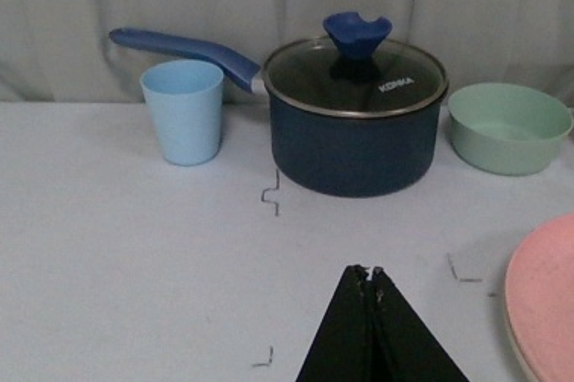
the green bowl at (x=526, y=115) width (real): 0.113 m
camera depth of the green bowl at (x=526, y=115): 0.628 m
